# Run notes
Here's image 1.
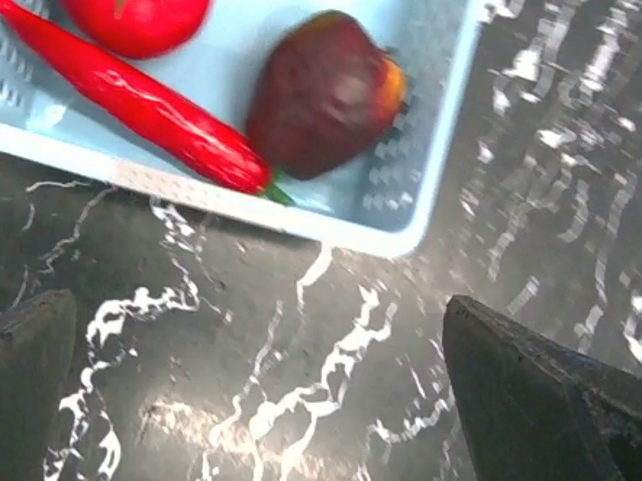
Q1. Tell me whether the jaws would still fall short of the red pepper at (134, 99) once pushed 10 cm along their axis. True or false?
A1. true

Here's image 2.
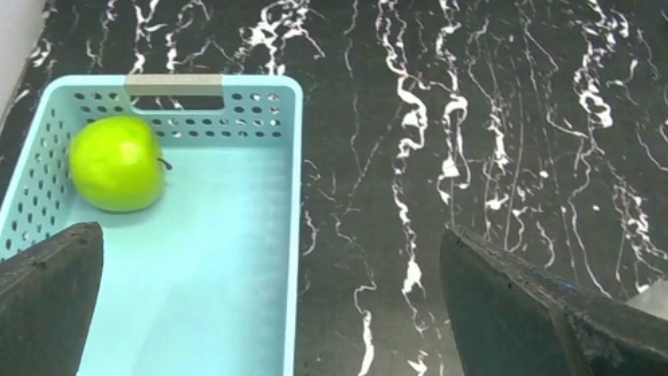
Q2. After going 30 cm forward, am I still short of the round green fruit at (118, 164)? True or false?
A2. false

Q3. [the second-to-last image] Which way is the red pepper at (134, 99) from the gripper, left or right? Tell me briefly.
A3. I'd say left.

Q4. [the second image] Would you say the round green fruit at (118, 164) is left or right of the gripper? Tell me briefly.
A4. I'm going with left.

